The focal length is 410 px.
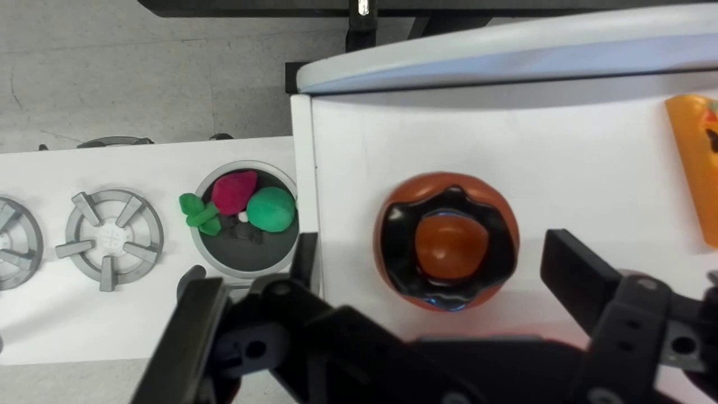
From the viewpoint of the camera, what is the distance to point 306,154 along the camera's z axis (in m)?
0.185

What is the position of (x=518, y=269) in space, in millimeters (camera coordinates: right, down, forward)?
(74, 31, 191)

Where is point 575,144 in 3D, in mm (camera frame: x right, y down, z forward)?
(97, -26, 184)

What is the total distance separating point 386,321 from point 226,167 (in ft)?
1.439

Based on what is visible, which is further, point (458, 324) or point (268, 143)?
point (268, 143)

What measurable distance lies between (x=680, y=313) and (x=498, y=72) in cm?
10.2

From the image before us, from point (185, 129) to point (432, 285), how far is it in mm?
981

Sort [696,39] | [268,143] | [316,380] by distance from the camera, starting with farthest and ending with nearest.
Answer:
[268,143] > [696,39] > [316,380]

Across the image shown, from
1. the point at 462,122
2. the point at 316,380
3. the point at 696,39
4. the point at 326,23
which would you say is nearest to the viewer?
the point at 316,380

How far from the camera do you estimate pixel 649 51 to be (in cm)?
14.7

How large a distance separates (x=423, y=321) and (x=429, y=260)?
0.041m

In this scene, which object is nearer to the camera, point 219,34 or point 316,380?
point 316,380

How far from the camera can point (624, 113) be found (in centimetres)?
18.2

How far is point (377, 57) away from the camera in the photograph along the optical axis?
6.03 inches

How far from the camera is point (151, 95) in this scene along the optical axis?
1.007 meters

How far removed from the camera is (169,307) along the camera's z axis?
58.8 cm

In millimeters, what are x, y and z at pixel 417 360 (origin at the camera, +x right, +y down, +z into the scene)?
(11, 30, 78)

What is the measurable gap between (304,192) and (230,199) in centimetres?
42.0

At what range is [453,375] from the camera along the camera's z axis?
0.248ft

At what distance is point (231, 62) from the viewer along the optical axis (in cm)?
99.9

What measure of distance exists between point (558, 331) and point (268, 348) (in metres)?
0.144

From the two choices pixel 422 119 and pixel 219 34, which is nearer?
pixel 422 119

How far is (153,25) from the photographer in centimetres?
99.4
